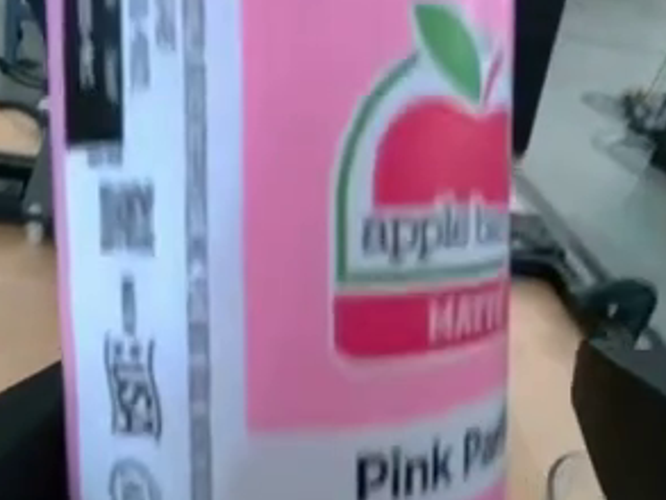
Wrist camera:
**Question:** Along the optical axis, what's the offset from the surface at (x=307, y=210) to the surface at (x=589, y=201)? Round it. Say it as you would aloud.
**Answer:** Three hundred centimetres.

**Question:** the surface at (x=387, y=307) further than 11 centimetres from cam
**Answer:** No.

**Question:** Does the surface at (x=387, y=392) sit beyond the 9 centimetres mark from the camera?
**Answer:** No.

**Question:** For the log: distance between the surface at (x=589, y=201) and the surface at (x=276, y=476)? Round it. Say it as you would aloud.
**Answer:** Three hundred eighteen centimetres.

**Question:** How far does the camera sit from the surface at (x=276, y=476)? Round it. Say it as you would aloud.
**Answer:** Six centimetres.

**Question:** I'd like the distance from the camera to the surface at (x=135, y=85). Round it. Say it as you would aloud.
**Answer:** Six centimetres.

